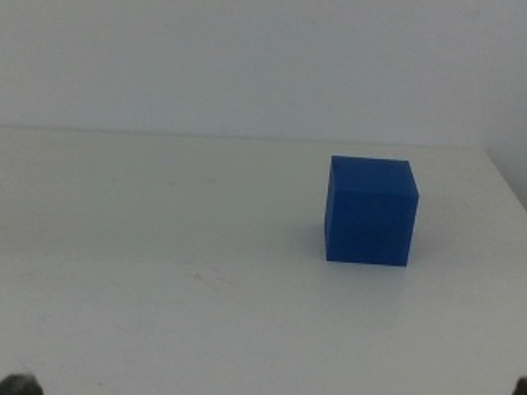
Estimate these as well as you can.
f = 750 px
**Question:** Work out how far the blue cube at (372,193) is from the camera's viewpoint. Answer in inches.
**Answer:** 17.5 inches

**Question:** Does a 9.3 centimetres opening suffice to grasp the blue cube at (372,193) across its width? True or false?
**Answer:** true

